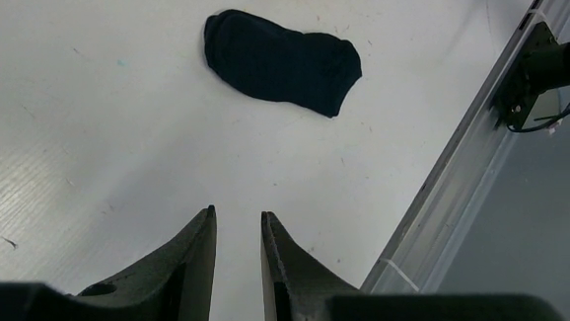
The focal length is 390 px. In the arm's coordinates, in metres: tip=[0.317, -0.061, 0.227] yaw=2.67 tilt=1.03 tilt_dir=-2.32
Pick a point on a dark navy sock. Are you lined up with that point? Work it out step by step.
Dark navy sock: at (270, 61)
Where the gripper would land if lowered straight down: (145, 210)
Offset right in the picture ≈ 0.120 m
Offset up in the picture ≈ 0.155 m
Picture right, in the arm's axes = (cos(yaw), sin(yaw)) = (cos(2.67), sin(2.67)) = (-0.891, 0.454)
Picture up, in the arm's axes = (-sin(yaw), cos(yaw)) = (-0.454, -0.891)
Move = offset right * picture right + offset up * picture up = 0.120 * (-0.891, 0.454) + 0.155 * (-0.454, -0.891) = (-0.177, -0.084) m
Goal = tip + move = (0.317, -0.061) + (-0.177, -0.084) = (0.140, -0.145) m
Length of the move = sqrt((-0.177)^2 + (-0.084)^2) = 0.196 m
Lined up (within 0.02 m)? 0.196 >= 0.02, so no
